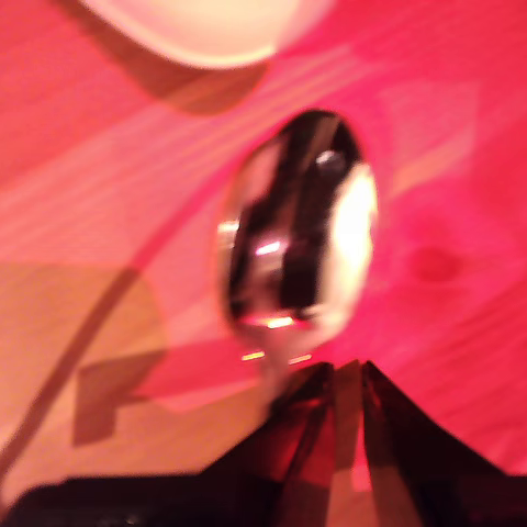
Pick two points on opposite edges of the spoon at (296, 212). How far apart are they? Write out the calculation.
Physical size ≈ 6.4 cm
Opposite edges: (296, 116), (296, 361)
Size in pixels = 361 - 116 = 245 px
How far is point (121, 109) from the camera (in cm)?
12.6
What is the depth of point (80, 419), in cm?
12.6
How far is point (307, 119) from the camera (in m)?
0.11
